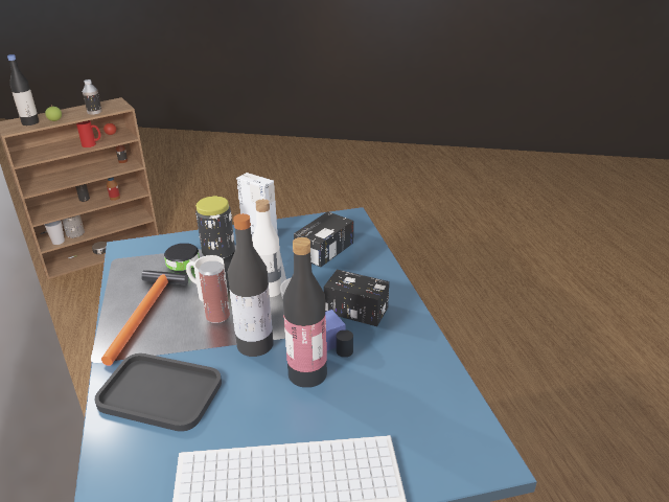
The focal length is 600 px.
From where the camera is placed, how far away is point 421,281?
2.917 metres

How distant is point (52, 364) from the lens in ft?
5.386

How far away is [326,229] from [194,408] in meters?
0.584

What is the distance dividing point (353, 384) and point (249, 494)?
30.5 centimetres

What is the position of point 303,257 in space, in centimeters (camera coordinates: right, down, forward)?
(-5.2, 1.2, 101.6)

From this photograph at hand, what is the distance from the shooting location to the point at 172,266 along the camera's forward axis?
1470 millimetres

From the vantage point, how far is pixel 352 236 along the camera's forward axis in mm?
1569

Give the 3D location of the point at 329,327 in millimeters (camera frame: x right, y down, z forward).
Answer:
(-10, 154, 1212)

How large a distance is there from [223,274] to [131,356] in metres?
0.246

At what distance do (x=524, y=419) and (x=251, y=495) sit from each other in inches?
59.60

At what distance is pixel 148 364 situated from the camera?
1195mm

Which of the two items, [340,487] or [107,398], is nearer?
[340,487]

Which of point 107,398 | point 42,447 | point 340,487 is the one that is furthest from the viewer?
point 42,447

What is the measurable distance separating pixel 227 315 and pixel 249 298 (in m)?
0.192

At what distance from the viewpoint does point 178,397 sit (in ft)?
3.671

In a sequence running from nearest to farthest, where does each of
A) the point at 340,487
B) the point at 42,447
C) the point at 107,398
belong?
the point at 340,487 → the point at 107,398 → the point at 42,447

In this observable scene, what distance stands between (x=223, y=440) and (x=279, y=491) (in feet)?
0.509

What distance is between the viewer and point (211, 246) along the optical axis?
1495mm

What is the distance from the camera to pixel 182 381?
1156mm

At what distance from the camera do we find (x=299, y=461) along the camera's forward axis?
0.982 metres

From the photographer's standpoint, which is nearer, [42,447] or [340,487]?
[340,487]

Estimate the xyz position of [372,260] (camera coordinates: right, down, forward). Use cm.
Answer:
(9.5, 2.5, 151.2)
